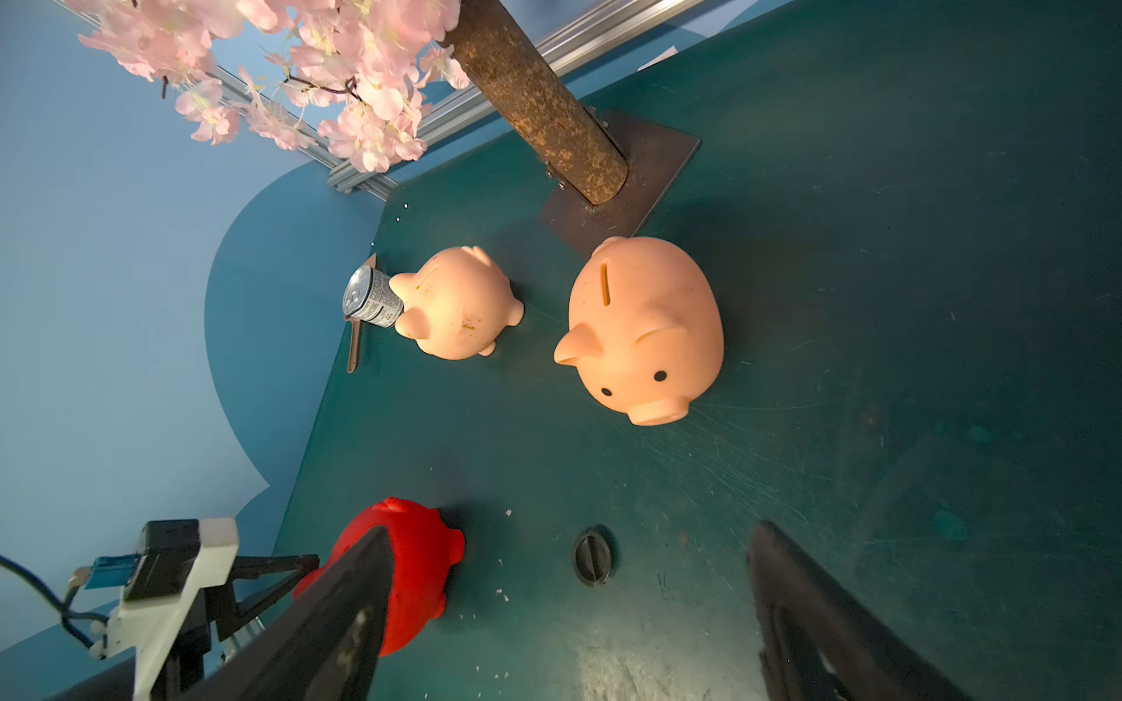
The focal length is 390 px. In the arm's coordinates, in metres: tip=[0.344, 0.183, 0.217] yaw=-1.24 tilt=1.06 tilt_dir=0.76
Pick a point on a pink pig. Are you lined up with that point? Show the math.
Pink pig: at (644, 339)
Where the gripper would land, going straight down: (760, 547)
Error right in the picture ≈ -0.020 m
Error up in the picture ≈ 0.100 m
Picture right, in the arm's axes = (cos(yaw), sin(yaw)) = (cos(-1.24), sin(-1.24)) = (0.325, -0.946)
Picture up, in the arm's axes = (-sin(yaw), cos(yaw)) = (0.946, 0.325)
Move = error right * picture right + error up * picture up = -0.020 * (0.325, -0.946) + 0.100 * (0.946, 0.325) = (0.088, 0.051) m
Target = tip + move = (0.344, 0.183) + (0.088, 0.051) = (0.432, 0.234) m
Length of the move = sqrt(0.088^2 + 0.051^2) = 0.102 m
Lined up (within 0.02 m)? 0.102 >= 0.02, so no
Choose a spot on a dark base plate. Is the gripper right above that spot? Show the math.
Dark base plate: at (660, 149)
Where the gripper would land, going straight down: (760, 547)
Error right in the picture ≈ -0.023 m
Error up in the picture ≈ 0.328 m
Picture right, in the arm's axes = (cos(yaw), sin(yaw)) = (cos(-1.24), sin(-1.24)) = (0.325, -0.946)
Picture up, in the arm's axes = (-sin(yaw), cos(yaw)) = (0.946, 0.325)
Move = error right * picture right + error up * picture up = -0.023 * (0.325, -0.946) + 0.328 * (0.946, 0.325) = (0.303, 0.128) m
Target = tip + move = (0.344, 0.183) + (0.303, 0.128) = (0.647, 0.311) m
Length of the move = sqrt(0.303^2 + 0.128^2) = 0.329 m
Lined up (within 0.02 m)? 0.329 >= 0.02, so no
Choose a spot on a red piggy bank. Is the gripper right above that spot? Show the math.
Red piggy bank: at (426, 544)
Where the gripper would land, going straight down: (760, 547)
Error right in the picture ≈ -0.266 m
Error up in the picture ≈ -0.001 m
Picture right, in the arm's axes = (cos(yaw), sin(yaw)) = (cos(-1.24), sin(-1.24)) = (0.325, -0.946)
Picture up, in the arm's axes = (-sin(yaw), cos(yaw)) = (0.946, 0.325)
Move = error right * picture right + error up * picture up = -0.266 * (0.325, -0.946) + (-0.001) * (0.946, 0.325) = (-0.087, 0.251) m
Target = tip + move = (0.344, 0.183) + (-0.087, 0.251) = (0.257, 0.434) m
Length of the move = sqrt((-0.087)^2 + 0.251^2) = 0.266 m
Lined up (within 0.02 m)? 0.266 >= 0.02, so no
